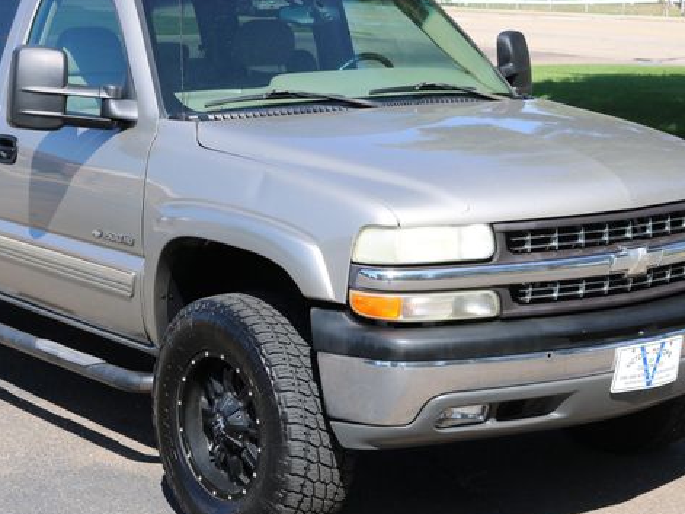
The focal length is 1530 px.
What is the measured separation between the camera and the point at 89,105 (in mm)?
5831

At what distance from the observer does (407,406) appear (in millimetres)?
4566

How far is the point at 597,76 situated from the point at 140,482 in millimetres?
18210

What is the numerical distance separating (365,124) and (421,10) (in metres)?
1.28

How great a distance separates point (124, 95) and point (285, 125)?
65 centimetres

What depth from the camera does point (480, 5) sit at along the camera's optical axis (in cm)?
6751

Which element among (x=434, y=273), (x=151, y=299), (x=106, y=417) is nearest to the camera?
(x=434, y=273)

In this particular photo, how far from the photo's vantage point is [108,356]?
24.1ft

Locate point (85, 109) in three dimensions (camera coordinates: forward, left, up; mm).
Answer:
(5819, 983, 561)

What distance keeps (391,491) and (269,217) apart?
53.5 inches

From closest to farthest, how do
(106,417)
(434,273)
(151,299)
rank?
1. (434,273)
2. (151,299)
3. (106,417)

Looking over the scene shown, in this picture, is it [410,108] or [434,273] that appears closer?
[434,273]

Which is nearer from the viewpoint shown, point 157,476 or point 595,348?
point 595,348

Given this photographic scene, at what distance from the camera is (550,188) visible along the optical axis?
15.6 ft

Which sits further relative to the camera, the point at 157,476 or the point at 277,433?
the point at 157,476

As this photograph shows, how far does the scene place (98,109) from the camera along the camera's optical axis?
5.77 meters

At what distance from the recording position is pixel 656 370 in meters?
4.96

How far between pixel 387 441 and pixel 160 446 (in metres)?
0.99

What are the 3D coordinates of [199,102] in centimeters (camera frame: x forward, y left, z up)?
(555, 52, 56)

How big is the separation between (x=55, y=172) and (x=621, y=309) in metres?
2.23

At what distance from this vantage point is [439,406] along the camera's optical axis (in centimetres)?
459

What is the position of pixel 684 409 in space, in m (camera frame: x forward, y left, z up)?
(5.90, -1.30, -0.58)

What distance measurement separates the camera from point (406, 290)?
4.53 metres
